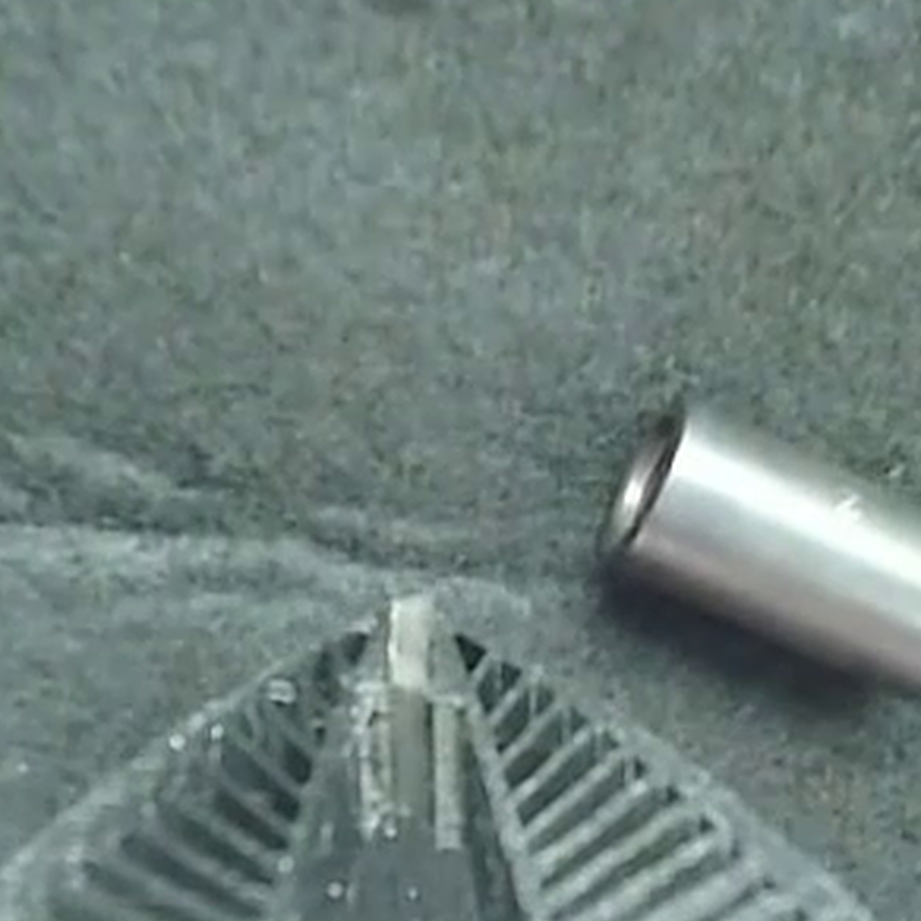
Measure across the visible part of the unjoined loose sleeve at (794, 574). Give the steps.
True span ≈ 1.7 cm
Opposite edges: (767, 636), (841, 469)
Span in pixels = √((841 - 767)² + (636 - 469)²) = 183 px
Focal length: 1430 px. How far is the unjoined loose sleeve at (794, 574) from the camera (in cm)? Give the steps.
Depth = focal length × true span / span in pixels = 1430 × 1.7 / 183 = 13.3 cm
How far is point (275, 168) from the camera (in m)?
0.134
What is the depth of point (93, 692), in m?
0.130
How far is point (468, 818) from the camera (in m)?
0.113
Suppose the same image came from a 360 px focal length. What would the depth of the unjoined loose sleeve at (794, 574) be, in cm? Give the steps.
Depth = focal length × true span / span in pixels = 360 × 1.7 / 183 = 3.3 cm
